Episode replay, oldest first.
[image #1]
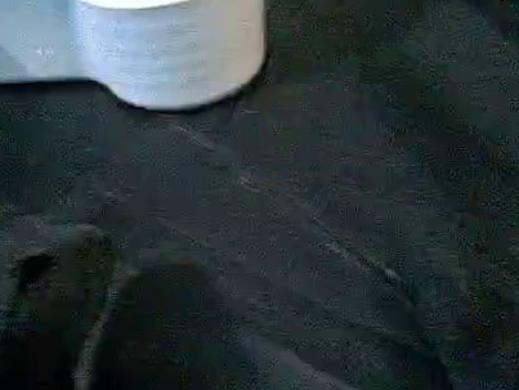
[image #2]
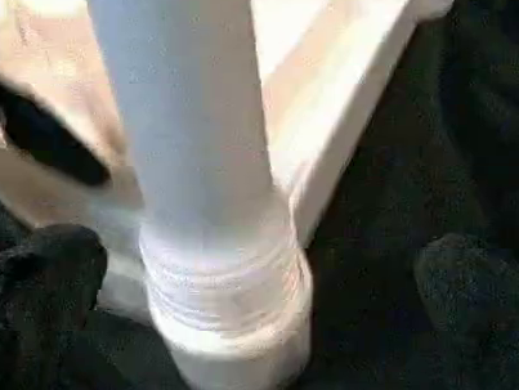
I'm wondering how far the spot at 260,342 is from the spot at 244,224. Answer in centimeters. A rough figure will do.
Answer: 4 cm
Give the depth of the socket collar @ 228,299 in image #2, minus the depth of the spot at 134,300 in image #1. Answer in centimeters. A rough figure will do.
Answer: 6 cm
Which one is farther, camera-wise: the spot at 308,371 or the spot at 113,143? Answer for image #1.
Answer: the spot at 113,143
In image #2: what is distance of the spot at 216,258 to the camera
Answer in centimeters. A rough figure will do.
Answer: 15 cm
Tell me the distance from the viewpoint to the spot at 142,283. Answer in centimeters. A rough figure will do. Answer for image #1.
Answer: 10 cm
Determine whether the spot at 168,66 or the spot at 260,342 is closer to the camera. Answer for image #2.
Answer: the spot at 168,66
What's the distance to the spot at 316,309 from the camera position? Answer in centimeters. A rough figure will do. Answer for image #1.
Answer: 9 cm
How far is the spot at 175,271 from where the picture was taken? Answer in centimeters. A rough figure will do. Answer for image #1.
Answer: 10 cm
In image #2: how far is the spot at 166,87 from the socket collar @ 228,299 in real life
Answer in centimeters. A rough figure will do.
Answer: 7 cm
